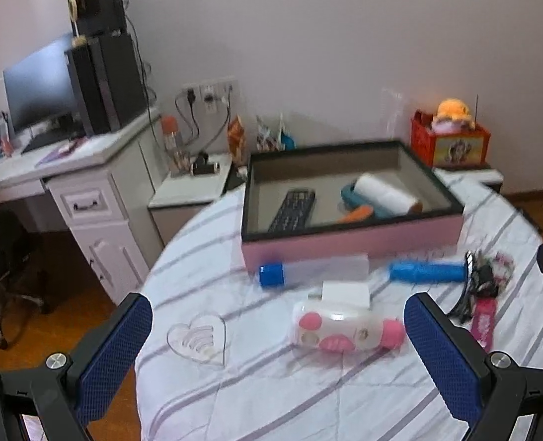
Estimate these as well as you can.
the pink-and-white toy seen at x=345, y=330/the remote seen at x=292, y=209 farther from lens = remote
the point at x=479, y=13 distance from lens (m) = 0.892
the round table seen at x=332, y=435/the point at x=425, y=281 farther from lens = point at x=425, y=281
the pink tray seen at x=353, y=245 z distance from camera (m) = 0.350
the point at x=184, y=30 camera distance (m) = 1.065
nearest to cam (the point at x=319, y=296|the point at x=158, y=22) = point at x=319, y=296
